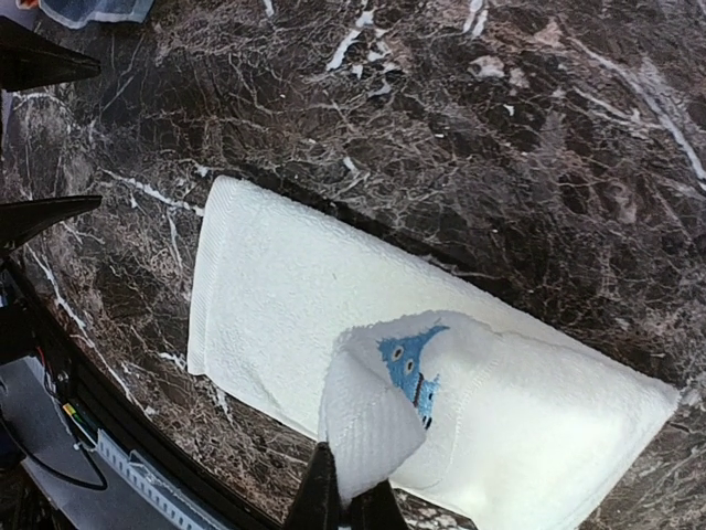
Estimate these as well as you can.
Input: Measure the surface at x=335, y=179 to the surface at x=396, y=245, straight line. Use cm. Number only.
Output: 4.5
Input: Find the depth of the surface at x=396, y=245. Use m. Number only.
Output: 0.181
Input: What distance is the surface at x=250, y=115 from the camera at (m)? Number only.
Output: 0.196
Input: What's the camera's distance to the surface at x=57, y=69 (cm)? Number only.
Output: 16.5
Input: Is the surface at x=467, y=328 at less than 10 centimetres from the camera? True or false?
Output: false
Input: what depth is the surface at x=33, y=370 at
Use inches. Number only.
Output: 14.4
